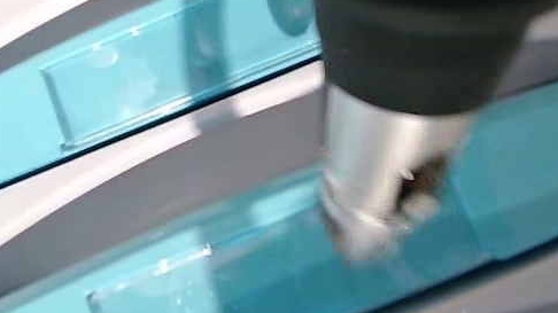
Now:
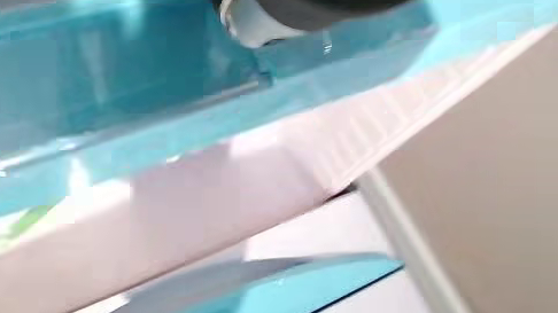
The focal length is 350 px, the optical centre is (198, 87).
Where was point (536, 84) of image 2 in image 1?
out of view
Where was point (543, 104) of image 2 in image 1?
out of view
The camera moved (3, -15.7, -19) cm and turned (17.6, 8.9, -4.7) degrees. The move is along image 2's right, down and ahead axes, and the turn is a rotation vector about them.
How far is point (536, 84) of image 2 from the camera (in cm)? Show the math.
Same point in image 1: out of view, so can't triangulate
Depth by eye ≈ 44.6 cm
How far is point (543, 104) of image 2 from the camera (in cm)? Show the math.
Same point in image 1: out of view, so can't triangulate
Depth by eye ≈ 44.4 cm
